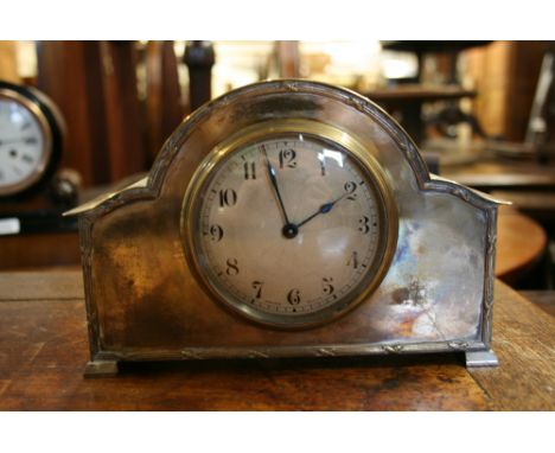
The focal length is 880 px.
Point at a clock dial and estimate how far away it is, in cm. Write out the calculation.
Position in the image: (289, 230)
Endpoints: (204, 275), (377, 183)
Size in the image = sqrt((377 - 204)^2 + (275 - 183)^2) = 196 px
Actual size: about 8.2 cm
Depth = focal length * actual size / size in the image = 880 * 8.2 / 196 = 36.8 cm
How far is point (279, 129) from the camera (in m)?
0.356
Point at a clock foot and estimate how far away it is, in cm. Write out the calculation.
Position in the image: (101, 368)
Endpoints: (84, 370), (117, 368)
Size in the image = sqrt((117 - 84)^2 + (370 - 368)^2) = 33 px
Actual size: about 1.4 cm
Depth = focal length * actual size / size in the image = 880 * 1.4 / 33 = 37.3 cm
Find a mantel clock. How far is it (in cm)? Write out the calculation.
Position in the image: (287, 241)
Endpoints: (84, 244), (493, 234)
Size in the image = sqrt((493 - 84)^2 + (244 - 234)^2) = 409 px
Actual size: about 17.1 cm
Depth = focal length * actual size / size in the image = 880 * 17.1 / 409 = 36.8 cm
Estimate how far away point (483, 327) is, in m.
0.377
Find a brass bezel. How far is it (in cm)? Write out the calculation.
Position in the image: (268, 133)
Endpoints: (185, 192), (396, 244)
Size in the image = sqrt((396 - 185)^2 + (244 - 192)^2) = 217 px
Actual size: about 8.9 cm
Depth = focal length * actual size / size in the image = 880 * 8.9 / 217 = 36.1 cm
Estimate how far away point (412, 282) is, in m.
0.373
